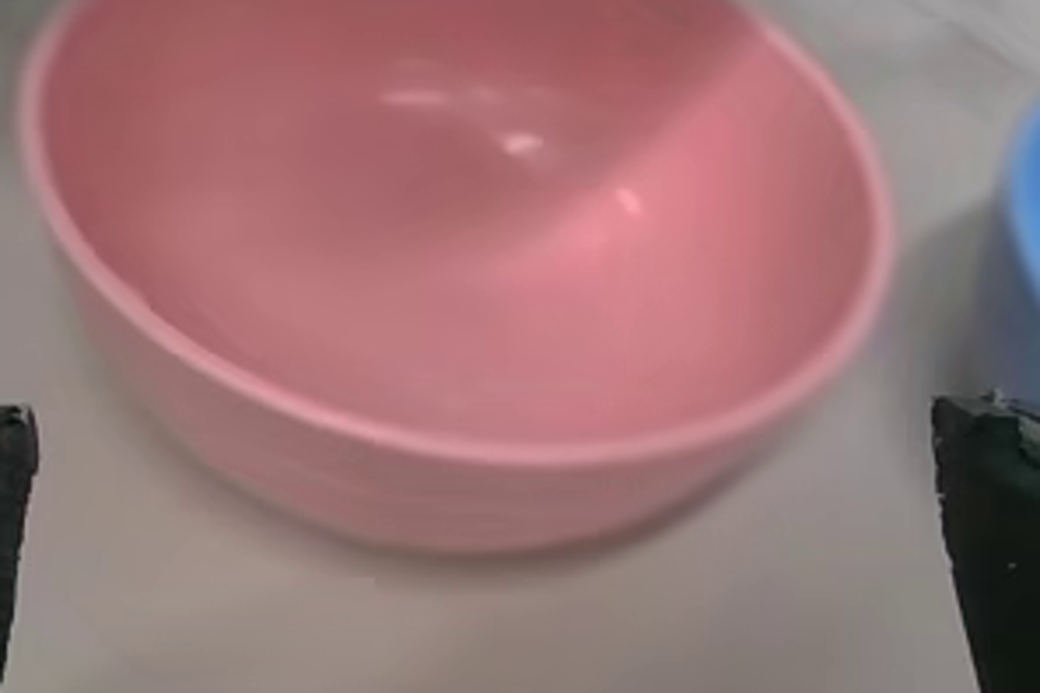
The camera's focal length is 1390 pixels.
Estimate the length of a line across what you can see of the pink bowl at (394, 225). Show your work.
Physical size: about 12.6 cm
Opposite edges: (47, 225), (891, 225)
Apparent size = 891 - 47 = 844 px
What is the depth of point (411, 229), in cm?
26.0
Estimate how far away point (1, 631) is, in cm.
9.4
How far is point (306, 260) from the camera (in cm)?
24.8
